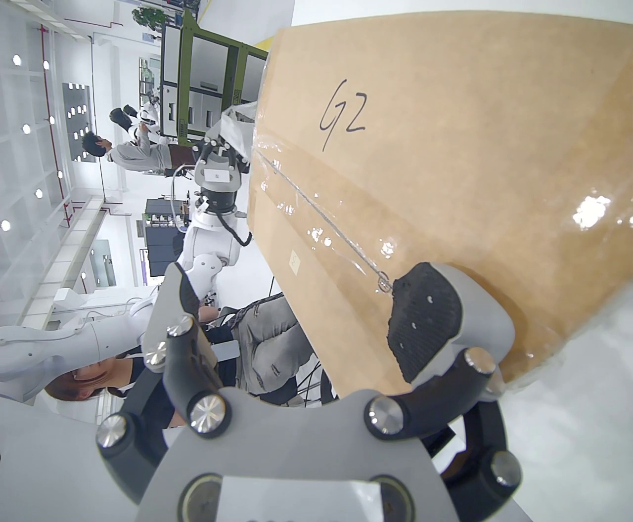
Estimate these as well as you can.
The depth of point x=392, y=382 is 131 mm.
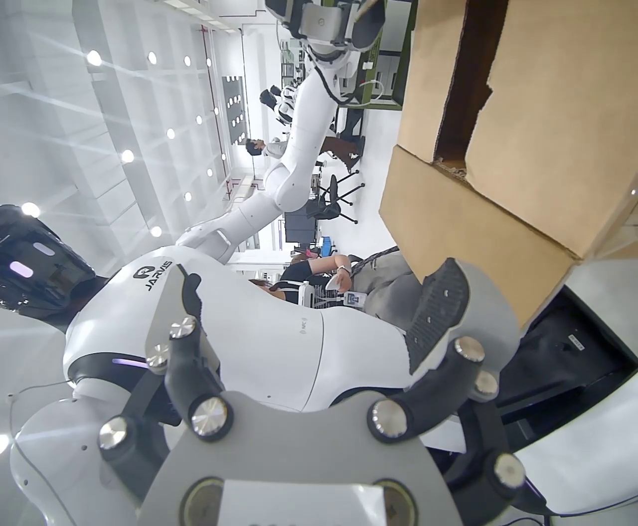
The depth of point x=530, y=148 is 136 mm.
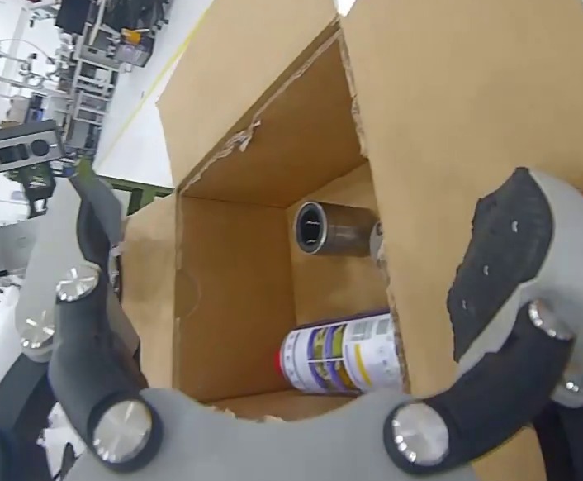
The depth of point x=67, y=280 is 85 mm.
